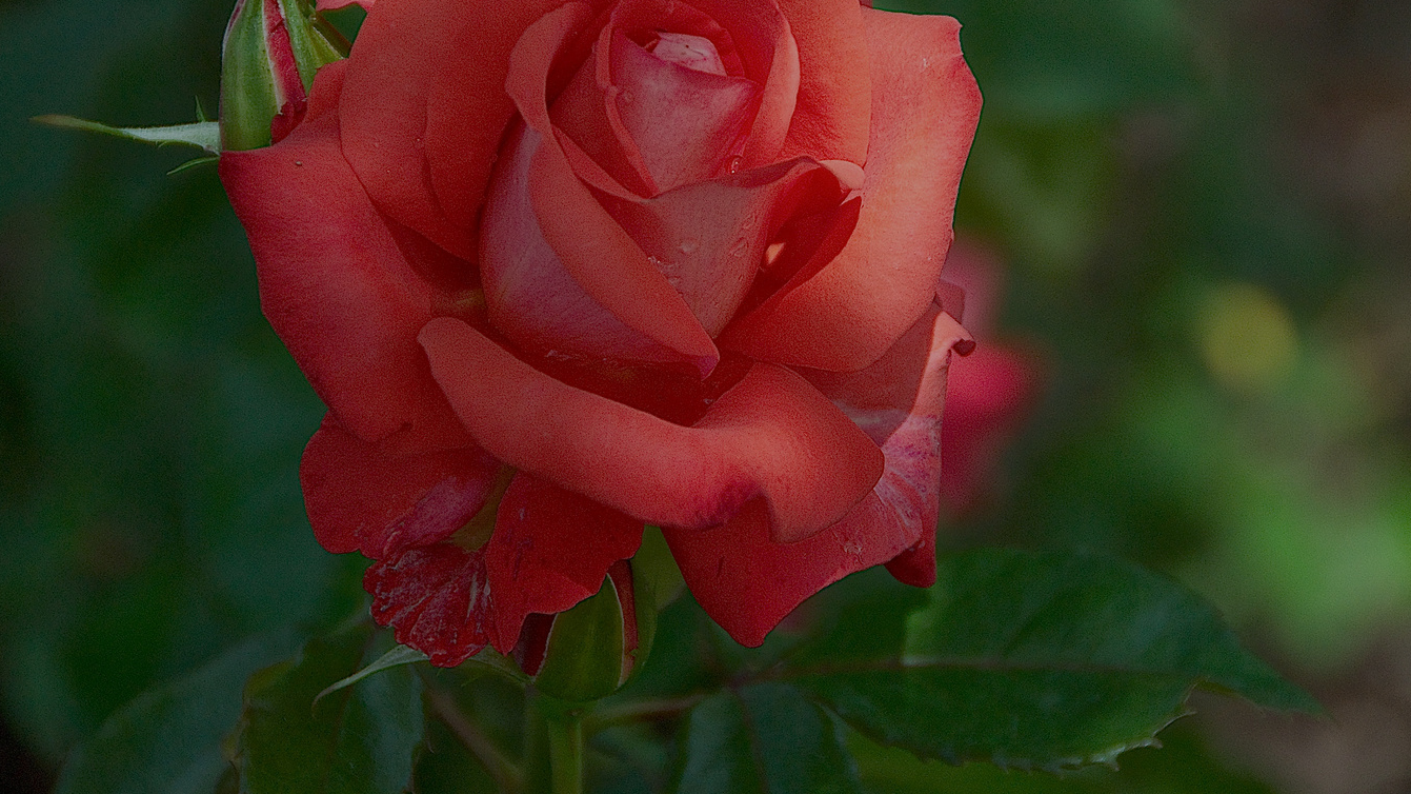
The Euclidean distance from the dark green leaf @ (1044, 665) to the outer rose petal @ (662, 452) measures 10.8 cm.
Depth-wise, of the outer rose petal @ (662, 452) and the dark green leaf @ (1044, 665), the nearer is the outer rose petal.
The width across the dark green leaf @ (1044, 665) works out to 3.1 cm.
Measured along its longest side, the dark green leaf @ (1044, 665) is about 7.5 cm.
